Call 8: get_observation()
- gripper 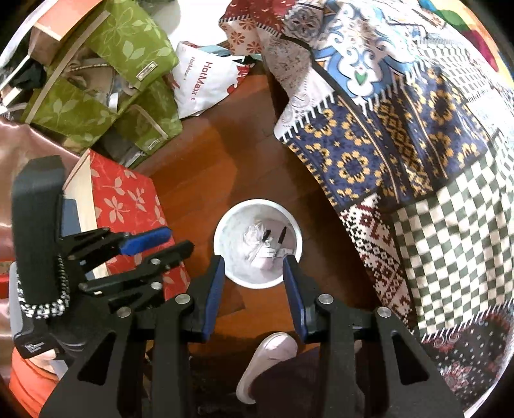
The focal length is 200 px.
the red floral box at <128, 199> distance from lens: 0.511 m
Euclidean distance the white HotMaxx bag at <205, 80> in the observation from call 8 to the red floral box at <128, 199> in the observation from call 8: 0.507 m
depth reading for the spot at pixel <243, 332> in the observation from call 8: 0.561 m
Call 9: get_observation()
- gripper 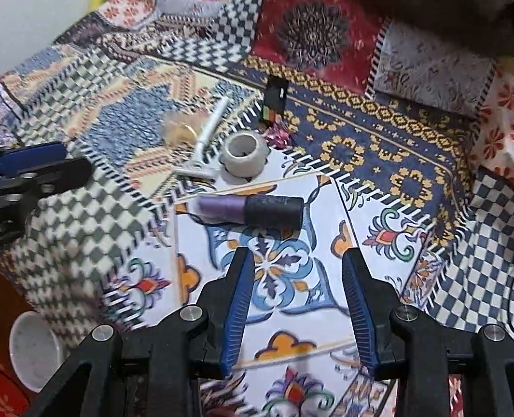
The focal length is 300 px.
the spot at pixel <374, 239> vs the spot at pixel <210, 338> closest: The spot at pixel <210, 338>
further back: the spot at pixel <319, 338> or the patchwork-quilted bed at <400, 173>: The patchwork-quilted bed at <400, 173>
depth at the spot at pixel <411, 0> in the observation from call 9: 0.256 m
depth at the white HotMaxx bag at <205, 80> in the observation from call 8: 0.609 m
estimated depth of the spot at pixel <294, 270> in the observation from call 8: 0.101 m
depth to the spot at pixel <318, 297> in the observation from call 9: 0.208 m
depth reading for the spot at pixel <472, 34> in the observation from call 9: 0.231 m
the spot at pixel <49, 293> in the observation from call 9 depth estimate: 0.233 m
